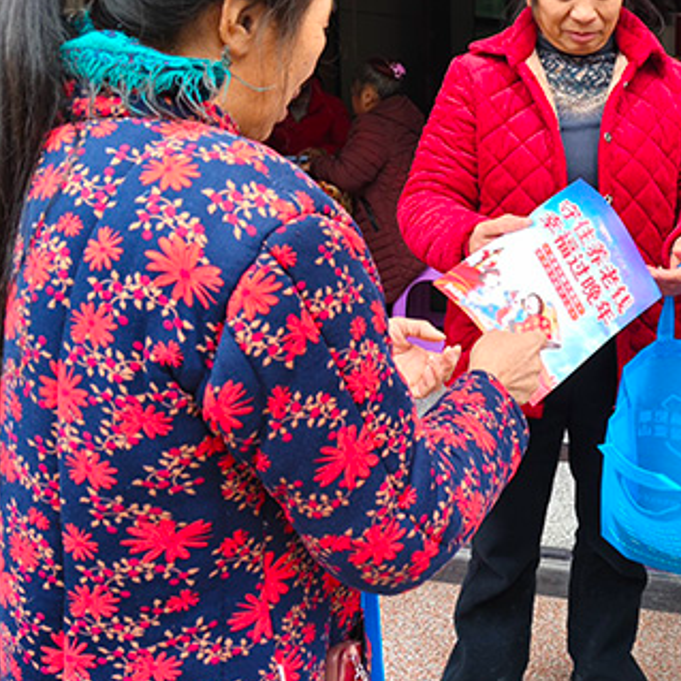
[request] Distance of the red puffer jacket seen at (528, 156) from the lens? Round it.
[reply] I'd say 2.1m.
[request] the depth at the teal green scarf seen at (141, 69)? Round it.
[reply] Approximately 1.3m.
